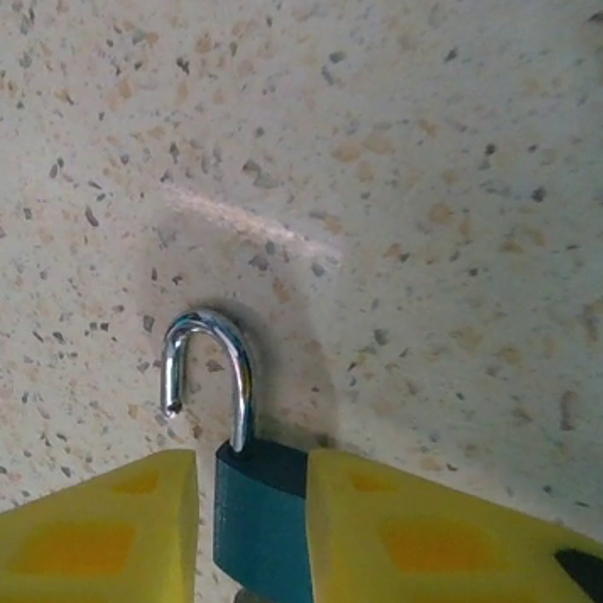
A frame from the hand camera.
Hey, is the hand aimed at the padlock near (260, 524) to within about 3 cm? Format: JSON
Answer:
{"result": true}
how far forward along the tool axis is the padlock near (260, 524) relative to the finger tips
Measure in centimeters. Format: JSON
Answer:
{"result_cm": 0.9}
